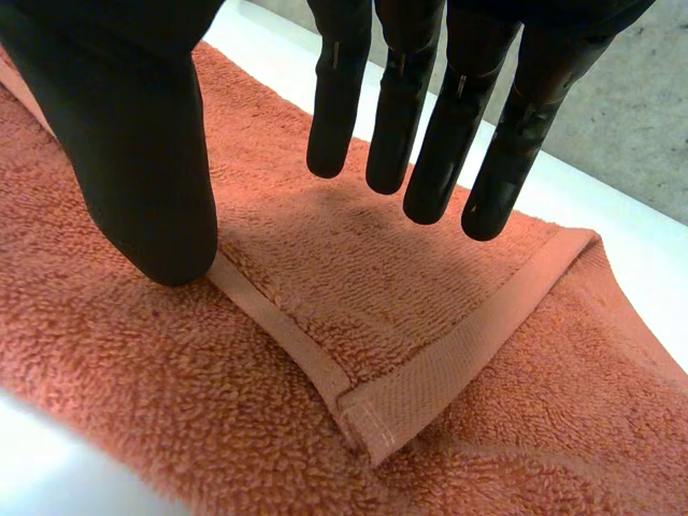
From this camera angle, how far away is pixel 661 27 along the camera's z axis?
0.439 m

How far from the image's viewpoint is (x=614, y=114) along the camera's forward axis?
1.578 feet

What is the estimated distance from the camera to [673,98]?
445 mm

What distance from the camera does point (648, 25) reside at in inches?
17.50

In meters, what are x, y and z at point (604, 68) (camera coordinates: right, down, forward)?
(0.301, -0.212, 0.477)

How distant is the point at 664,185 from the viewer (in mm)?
466

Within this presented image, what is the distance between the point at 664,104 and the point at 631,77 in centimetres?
4.6

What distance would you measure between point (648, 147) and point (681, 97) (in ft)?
0.181

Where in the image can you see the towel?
(162, 376)

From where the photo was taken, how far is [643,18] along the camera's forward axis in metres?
0.446

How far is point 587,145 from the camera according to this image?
505mm

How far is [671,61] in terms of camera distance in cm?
43.9

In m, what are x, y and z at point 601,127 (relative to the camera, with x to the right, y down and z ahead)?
(0.306, -0.149, 0.492)
